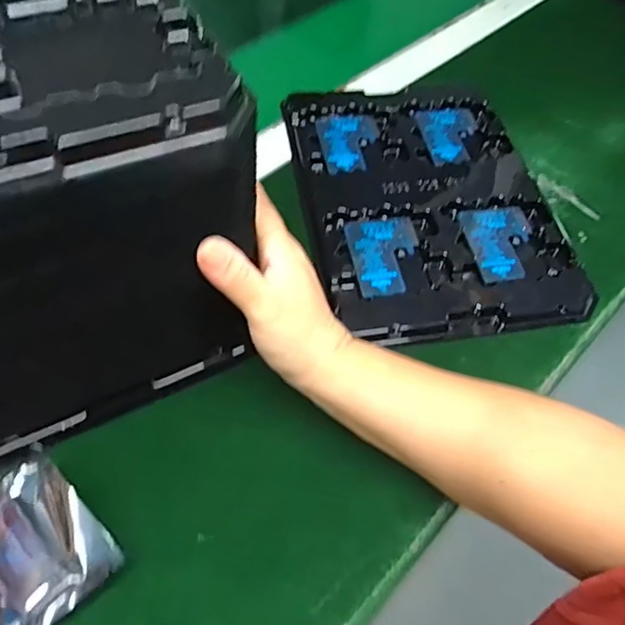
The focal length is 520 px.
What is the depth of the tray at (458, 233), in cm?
46.8
